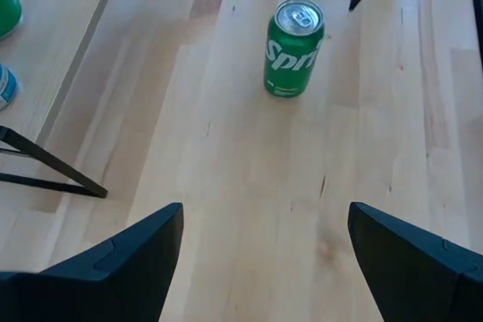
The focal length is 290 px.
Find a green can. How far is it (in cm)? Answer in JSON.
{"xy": [294, 49], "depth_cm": 32.7}
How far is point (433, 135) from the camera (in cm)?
40.3
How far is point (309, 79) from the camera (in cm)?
40.5
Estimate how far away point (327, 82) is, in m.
0.43
